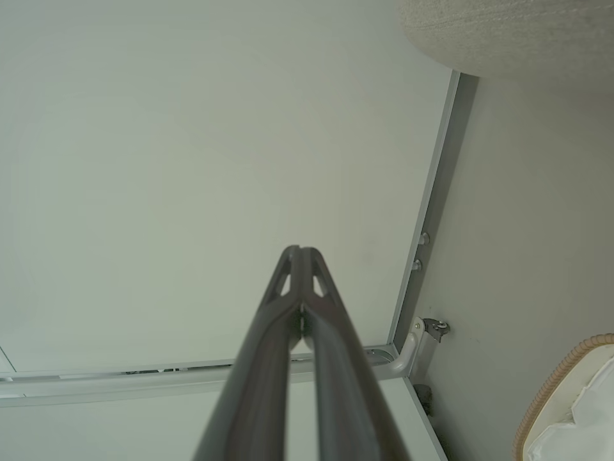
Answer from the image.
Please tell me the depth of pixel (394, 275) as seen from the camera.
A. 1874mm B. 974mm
B.
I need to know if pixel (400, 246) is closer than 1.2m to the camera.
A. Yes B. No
A.
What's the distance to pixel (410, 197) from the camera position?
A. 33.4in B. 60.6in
A.
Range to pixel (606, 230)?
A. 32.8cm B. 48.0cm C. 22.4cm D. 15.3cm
B.
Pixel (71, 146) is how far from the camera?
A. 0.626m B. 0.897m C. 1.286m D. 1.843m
A.
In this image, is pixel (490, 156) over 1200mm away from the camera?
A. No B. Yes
A.
